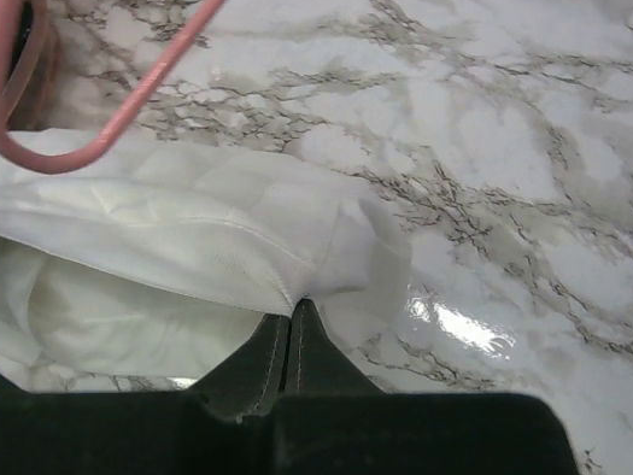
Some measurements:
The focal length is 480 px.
I'd like to know which is nearer the camera: the spot at pixel (x=367, y=48) or the spot at pixel (x=179, y=473).
Comparing the spot at pixel (x=367, y=48) and the spot at pixel (x=179, y=473), the smaller distance from the camera belongs to the spot at pixel (x=179, y=473).
how far away is the skirt near (x=166, y=233) from the camera in this shot
A rough figure will do.
Along the camera's viewing axis, the skirt near (x=166, y=233) is 15 centimeters out.
Work out how far the skirt near (x=166, y=233) is from the spot at pixel (x=444, y=187). A rough figure will do.
The straight-line distance between the skirt near (x=166, y=233) and the spot at pixel (x=444, y=187) is 31 centimeters.
How far into the scene is the spot at pixel (x=110, y=35), counting from the camera? A rough figure will do.
The range from the camera to the spot at pixel (x=110, y=35) is 50 centimeters.
Find the distance between the spot at pixel (x=449, y=50) and the camera. A rough figure will do.
Measured from the camera, the spot at pixel (x=449, y=50) is 45 centimeters away.
the depth at the spot at pixel (x=444, y=187)? A rough figure will do.
Relative to the camera, the spot at pixel (x=444, y=187) sits at a depth of 42 centimeters.
Distance between the spot at pixel (x=367, y=48) and the spot at pixel (x=312, y=100) please
A rough figure will do.
The spot at pixel (x=367, y=48) and the spot at pixel (x=312, y=100) sit about 7 centimeters from each other.
